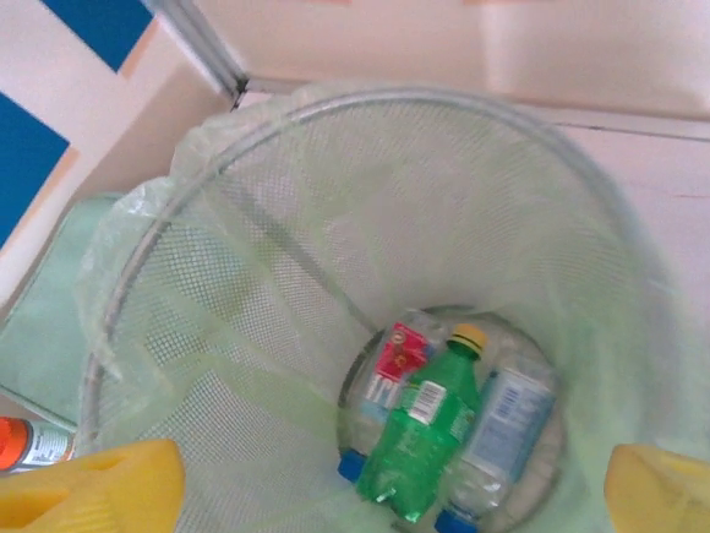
[request] Going from the top of the image toward the bottom, which do you get to later: the small red-labelled bottle at x=398, y=354 or the green soda bottle at x=422, y=436?
[reply] the green soda bottle
[request] If you swept your eyes down from the top edge of the picture, which of the small red-labelled bottle at x=398, y=354 or the green soda bottle at x=422, y=436 would you come to first?
[reply] the small red-labelled bottle
